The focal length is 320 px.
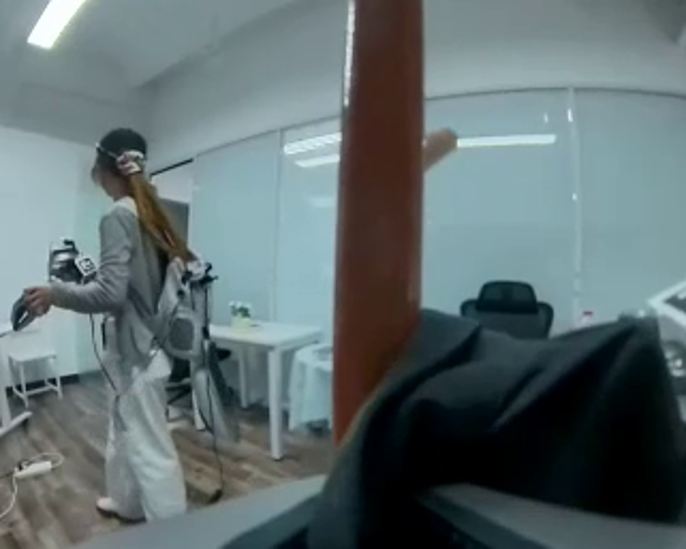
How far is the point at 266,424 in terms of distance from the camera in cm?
230.7

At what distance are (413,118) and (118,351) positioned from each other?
1.362 metres

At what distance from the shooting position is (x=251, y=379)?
2.646 meters

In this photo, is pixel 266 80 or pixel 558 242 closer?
pixel 558 242

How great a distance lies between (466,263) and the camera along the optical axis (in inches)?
79.94

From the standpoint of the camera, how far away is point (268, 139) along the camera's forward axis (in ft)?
9.131

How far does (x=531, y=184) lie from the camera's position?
186.4 cm

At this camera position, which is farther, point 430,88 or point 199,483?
point 430,88

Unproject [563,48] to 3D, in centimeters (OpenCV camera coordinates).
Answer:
(146.3, -162.5, 173.8)

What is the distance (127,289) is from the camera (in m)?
1.062

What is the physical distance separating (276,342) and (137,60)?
3536 millimetres

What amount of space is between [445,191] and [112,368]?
82.81 inches

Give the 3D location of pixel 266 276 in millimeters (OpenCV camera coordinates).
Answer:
(-653, 11, 2720)

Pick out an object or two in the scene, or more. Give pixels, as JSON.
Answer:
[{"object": "dark fabric", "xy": [428, 477]}]

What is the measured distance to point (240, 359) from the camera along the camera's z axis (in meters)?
2.668

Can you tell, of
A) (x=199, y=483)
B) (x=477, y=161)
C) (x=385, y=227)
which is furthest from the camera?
(x=477, y=161)

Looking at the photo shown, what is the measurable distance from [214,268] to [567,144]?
3.048 meters

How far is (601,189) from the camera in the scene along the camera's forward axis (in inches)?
65.41
